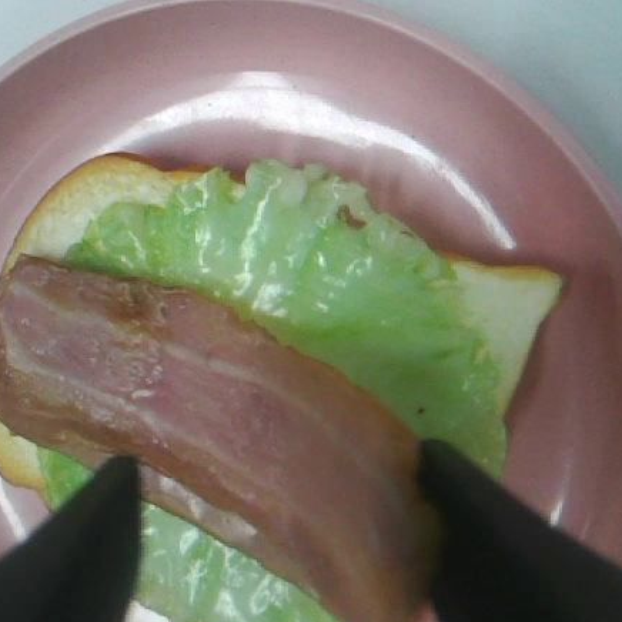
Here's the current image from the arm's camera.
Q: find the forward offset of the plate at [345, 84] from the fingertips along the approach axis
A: 3.3 in
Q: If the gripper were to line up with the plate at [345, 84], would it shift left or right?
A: right
